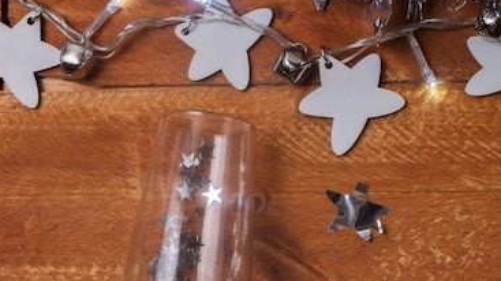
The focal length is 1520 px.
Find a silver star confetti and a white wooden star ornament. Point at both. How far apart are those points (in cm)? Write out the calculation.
Silver star confetti: pixel (356, 212), depth ≈ 68.2 cm
White wooden star ornament: pixel (350, 98), depth ≈ 68.5 cm
Offset in the image plane ≈ 5.1 cm
Depth offset = 68.5 − 68.2 = 0.3 cm
Total distance = √(offset in the image plane² + depth offset²) = √(5.1² + 0.3²) = 5.1 cm
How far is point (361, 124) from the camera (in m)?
0.68
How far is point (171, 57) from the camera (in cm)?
70.0
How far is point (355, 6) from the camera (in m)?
0.69
